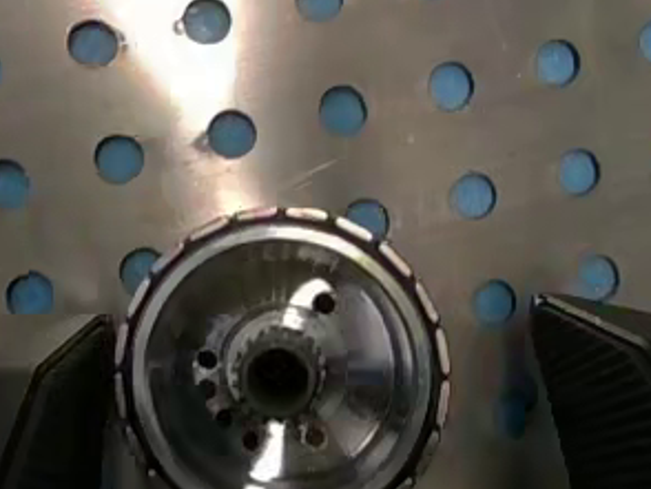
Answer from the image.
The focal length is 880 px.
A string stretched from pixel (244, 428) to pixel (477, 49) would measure 5.6 cm.
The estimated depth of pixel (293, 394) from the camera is 10.1 cm.
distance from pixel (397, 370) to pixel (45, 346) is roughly 4.0 cm
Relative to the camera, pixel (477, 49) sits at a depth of 11.3 cm.
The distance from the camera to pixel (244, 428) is 10.1 cm.
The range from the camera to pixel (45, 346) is 9.2 cm.
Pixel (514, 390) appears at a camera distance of 11.5 cm.
